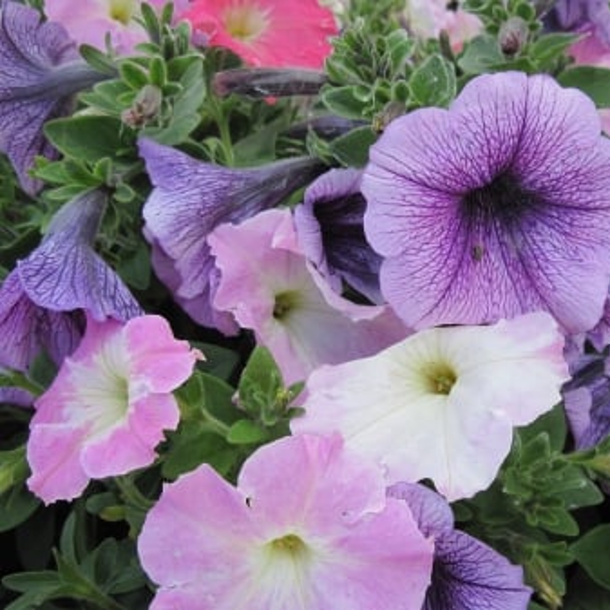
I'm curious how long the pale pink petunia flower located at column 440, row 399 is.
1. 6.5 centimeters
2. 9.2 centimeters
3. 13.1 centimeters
1

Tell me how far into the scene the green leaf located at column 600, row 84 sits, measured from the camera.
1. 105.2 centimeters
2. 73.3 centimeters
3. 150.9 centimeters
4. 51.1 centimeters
4

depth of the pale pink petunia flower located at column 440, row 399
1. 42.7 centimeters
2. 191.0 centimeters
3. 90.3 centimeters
1

